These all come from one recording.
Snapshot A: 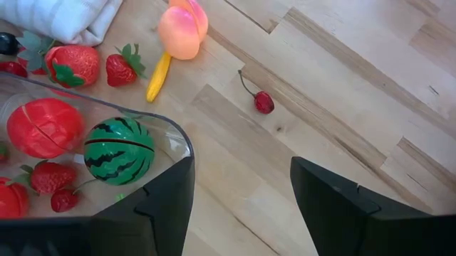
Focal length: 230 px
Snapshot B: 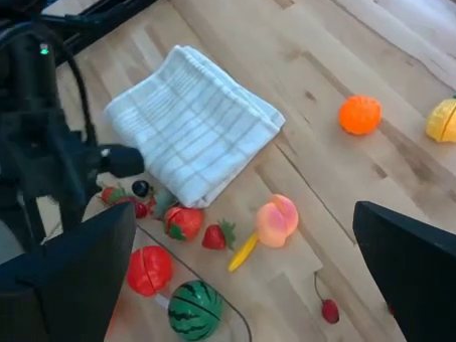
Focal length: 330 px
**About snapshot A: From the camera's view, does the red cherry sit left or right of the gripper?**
left

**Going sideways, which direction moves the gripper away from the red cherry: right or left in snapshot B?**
left

